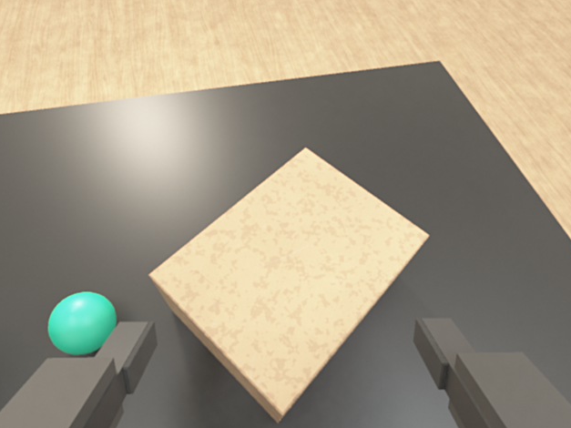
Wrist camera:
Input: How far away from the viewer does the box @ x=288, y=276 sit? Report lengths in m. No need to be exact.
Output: 0.19 m
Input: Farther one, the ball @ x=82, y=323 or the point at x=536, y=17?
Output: the point at x=536, y=17
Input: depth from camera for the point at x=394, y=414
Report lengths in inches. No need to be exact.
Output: 8 in
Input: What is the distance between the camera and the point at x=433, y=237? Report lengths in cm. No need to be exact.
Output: 27 cm
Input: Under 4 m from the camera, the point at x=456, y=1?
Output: yes
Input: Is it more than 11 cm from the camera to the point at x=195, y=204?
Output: yes
